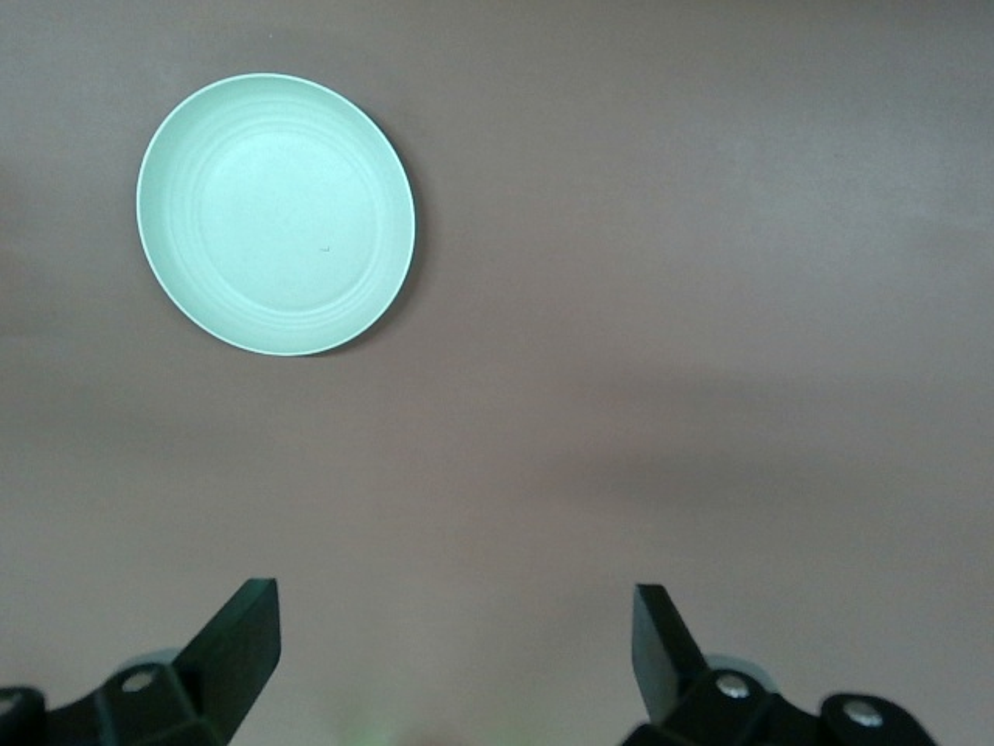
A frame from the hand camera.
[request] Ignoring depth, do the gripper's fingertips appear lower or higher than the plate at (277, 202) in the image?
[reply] lower
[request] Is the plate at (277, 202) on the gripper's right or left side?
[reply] left
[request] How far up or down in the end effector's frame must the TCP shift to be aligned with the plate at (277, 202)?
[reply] up: 16.5 cm
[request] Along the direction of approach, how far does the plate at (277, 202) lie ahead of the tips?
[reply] 37.0 cm
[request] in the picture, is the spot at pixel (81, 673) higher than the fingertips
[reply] no
